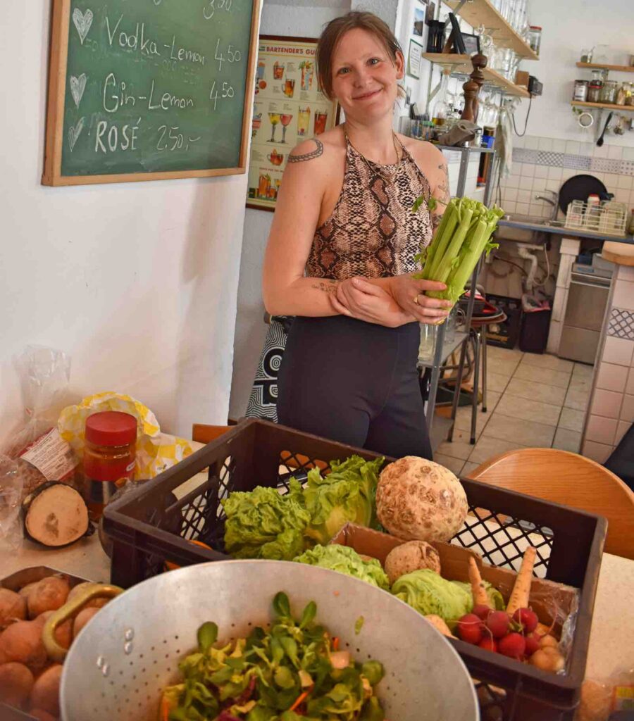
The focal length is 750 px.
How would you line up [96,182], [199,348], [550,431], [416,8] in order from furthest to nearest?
[550,431] > [416,8] > [199,348] > [96,182]

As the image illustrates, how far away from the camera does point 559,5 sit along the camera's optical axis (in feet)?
22.7

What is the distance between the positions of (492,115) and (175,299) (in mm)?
4448

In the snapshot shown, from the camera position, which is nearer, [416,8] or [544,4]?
[416,8]

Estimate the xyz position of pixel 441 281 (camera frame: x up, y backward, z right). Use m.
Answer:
(0.16, -1.52, 0.25)

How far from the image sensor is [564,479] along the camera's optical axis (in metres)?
1.77

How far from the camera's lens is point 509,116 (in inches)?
269

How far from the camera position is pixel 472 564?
105 centimetres

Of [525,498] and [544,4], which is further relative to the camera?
[544,4]

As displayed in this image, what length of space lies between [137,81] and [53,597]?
1.16 meters

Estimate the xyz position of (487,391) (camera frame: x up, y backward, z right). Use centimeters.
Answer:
(-23, -547, 125)

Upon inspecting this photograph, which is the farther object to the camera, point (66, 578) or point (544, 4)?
point (544, 4)

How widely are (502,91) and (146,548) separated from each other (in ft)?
20.6

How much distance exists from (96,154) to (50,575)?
2.99ft

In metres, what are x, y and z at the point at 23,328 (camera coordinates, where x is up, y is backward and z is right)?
(0.07, -1.54, -0.60)

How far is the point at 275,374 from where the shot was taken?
3391 millimetres

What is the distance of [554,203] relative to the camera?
288 inches

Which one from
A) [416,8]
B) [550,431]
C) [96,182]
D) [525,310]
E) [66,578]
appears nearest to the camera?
[66,578]

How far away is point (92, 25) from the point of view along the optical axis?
1.51 metres

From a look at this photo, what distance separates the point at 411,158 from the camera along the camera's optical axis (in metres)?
1.84

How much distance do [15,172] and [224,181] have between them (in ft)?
2.79

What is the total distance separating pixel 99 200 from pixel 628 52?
6.63m

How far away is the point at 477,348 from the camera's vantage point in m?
4.46
